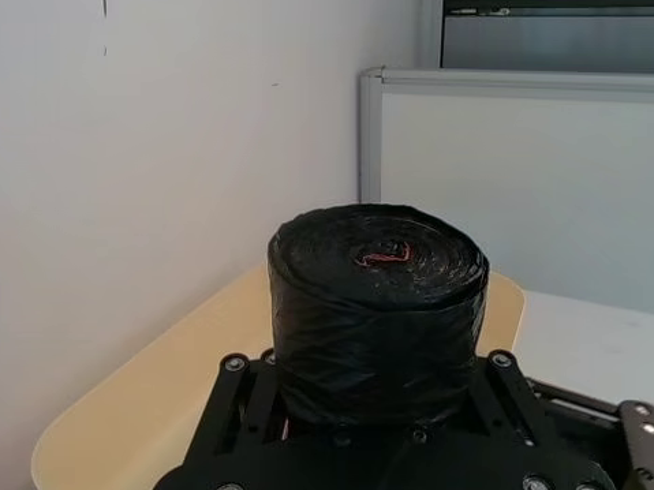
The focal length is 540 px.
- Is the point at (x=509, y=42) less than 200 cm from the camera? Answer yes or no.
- yes
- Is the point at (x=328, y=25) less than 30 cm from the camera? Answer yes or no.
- no
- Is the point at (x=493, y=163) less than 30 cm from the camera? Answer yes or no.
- no
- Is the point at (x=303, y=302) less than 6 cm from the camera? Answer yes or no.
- no
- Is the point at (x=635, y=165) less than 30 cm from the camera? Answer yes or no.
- no
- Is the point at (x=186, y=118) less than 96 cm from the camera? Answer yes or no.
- yes
